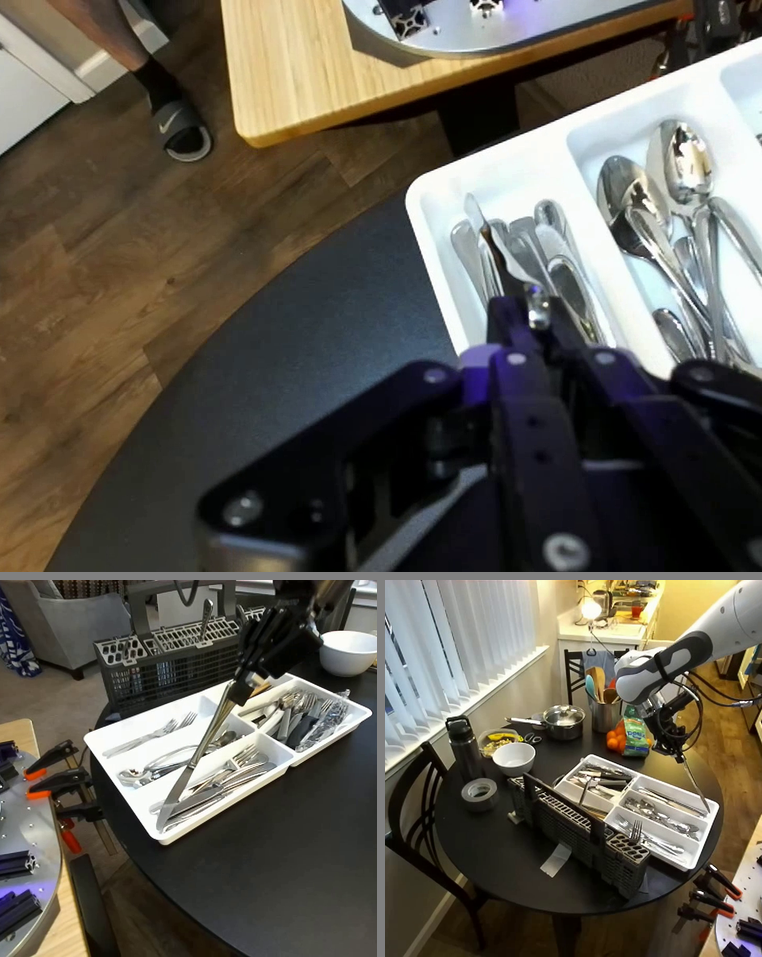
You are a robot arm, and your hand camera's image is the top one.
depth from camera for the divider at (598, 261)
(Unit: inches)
12.5 inches

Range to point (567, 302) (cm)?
33.1 centimeters

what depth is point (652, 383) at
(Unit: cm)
11.9 centimeters

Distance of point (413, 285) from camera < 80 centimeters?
Yes

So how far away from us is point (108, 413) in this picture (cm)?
128.9 centimeters

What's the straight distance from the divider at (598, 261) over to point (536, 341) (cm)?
19.0 centimeters

